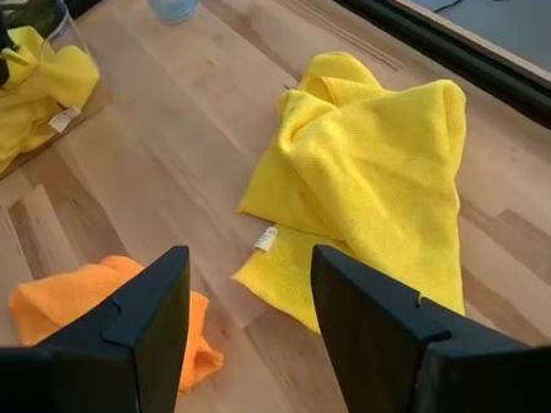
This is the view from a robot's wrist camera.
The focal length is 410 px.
The forward offset of the cloth at x=351, y=190 from the gripper's fingertips along the gripper's pointing direction is 17.9 centimetres.
The approach depth from the fingertips to the yellow towel at x=0, y=129 is about 30.7 centimetres.
Compared with the fingertips, the yellow towel at x=0, y=129 sits off to the side by 22.8 centimetres left.
